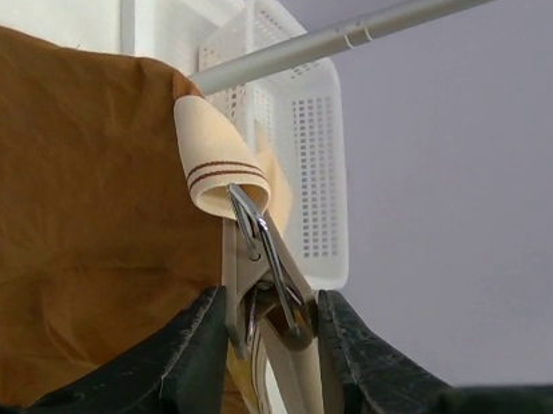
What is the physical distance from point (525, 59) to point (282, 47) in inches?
19.73

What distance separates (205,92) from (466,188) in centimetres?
47.6

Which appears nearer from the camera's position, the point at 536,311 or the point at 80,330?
the point at 80,330

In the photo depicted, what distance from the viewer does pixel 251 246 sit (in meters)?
0.151

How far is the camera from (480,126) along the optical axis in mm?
804

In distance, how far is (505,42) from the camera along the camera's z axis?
79.8 centimetres

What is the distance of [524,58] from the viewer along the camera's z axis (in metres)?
0.782

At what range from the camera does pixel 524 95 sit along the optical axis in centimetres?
77.5

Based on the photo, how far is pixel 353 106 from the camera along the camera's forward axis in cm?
91.9

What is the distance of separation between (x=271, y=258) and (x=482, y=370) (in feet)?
2.369

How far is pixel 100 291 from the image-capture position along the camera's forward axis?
0.749 feet

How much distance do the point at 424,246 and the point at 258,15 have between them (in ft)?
1.409

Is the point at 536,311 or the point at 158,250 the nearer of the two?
the point at 158,250

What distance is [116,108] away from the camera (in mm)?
207

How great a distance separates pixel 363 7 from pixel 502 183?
35.7cm

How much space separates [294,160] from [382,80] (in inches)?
8.74

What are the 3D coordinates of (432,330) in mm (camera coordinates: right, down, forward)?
(245, 195, 805)

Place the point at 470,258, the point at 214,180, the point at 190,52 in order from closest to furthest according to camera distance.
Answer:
the point at 214,180 → the point at 190,52 → the point at 470,258

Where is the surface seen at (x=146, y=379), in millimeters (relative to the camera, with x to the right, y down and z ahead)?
(-20, 27, 81)

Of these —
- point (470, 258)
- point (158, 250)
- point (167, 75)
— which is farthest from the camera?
point (470, 258)

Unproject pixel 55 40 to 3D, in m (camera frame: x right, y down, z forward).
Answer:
(-0.198, -0.149, 0.483)

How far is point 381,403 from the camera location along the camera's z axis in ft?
0.216

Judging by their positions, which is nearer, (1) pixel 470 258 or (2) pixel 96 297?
(2) pixel 96 297
